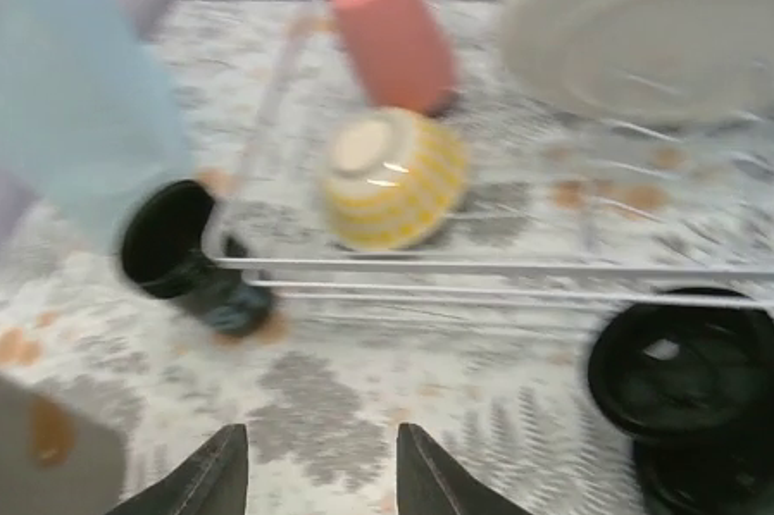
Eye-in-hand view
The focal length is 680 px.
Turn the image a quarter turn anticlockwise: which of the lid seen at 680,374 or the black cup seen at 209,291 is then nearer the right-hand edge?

the lid

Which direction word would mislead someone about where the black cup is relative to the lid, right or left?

right

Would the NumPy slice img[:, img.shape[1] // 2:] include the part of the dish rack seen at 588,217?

yes

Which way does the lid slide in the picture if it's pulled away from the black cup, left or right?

right

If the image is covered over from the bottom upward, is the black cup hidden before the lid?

no

